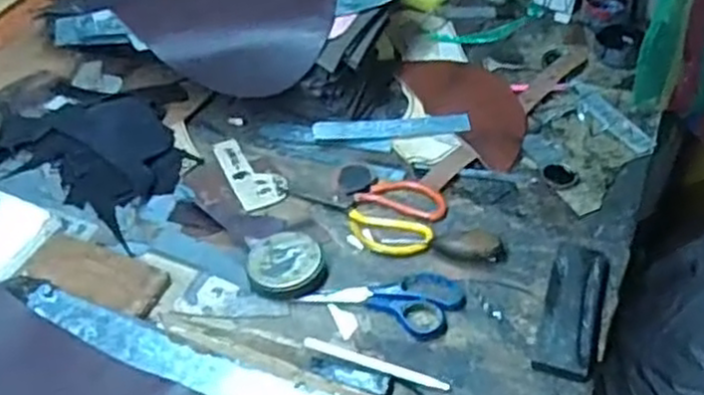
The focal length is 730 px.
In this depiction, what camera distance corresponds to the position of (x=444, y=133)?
905 mm

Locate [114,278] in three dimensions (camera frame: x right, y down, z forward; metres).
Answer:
(-0.232, 0.079, 0.764)

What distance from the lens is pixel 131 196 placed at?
85.3 cm

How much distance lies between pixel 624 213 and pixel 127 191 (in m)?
0.561

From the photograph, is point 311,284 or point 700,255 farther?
point 700,255

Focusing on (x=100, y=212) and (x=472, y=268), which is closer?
(x=472, y=268)

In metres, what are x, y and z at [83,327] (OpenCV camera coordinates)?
(-0.247, 0.121, 0.721)

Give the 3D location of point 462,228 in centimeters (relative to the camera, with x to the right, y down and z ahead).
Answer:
(12.1, 3.4, 78.8)

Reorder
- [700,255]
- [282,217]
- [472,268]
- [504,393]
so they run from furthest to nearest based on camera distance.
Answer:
[700,255]
[282,217]
[472,268]
[504,393]

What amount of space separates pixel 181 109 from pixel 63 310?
0.306m

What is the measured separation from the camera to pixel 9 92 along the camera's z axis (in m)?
1.012

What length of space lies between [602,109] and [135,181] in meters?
0.578

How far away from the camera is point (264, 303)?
0.747 m

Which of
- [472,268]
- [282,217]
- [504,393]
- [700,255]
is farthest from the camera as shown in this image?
[700,255]

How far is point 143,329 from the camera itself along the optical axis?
71.3cm

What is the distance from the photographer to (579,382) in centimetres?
64.1

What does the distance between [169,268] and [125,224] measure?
0.086 metres

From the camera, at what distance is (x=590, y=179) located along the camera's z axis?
0.845 m

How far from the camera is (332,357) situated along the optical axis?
2.272 ft

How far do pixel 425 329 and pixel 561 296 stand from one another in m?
0.138

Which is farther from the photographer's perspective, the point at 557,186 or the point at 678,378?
the point at 678,378

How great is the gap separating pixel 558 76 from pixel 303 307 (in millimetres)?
477

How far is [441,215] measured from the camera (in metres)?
0.800
